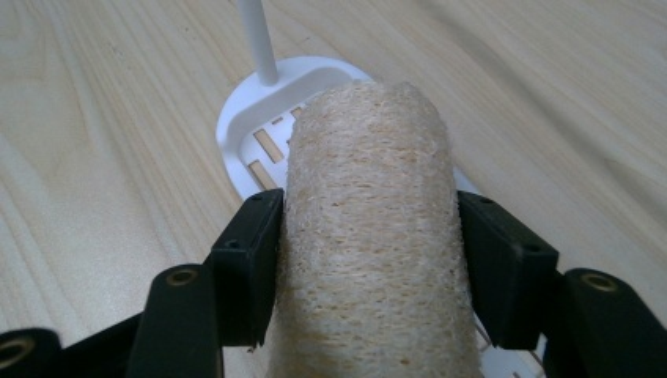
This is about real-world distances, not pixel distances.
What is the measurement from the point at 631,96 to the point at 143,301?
21.7cm

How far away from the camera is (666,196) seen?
0.134m

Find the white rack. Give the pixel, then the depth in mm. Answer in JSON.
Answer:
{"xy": [260, 139], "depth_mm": 139}

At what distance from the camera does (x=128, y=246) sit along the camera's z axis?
0.125 meters

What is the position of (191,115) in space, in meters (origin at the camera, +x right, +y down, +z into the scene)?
(-0.061, -0.031, 0.147)

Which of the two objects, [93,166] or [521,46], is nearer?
[93,166]

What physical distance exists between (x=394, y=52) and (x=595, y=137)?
9.4 centimetres

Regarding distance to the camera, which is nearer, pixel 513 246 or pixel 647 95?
pixel 513 246

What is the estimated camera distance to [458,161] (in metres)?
0.139

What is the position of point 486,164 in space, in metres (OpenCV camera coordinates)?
(0.062, -0.010, 0.138)

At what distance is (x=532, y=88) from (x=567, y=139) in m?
0.027

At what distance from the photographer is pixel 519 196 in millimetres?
133

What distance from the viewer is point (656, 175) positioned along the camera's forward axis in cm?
13.7

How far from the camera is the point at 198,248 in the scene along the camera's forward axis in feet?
0.411

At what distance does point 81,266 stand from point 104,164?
0.041 m

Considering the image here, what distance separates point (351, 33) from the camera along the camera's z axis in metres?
0.164

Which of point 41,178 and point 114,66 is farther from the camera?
point 114,66

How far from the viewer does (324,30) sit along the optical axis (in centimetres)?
16.5
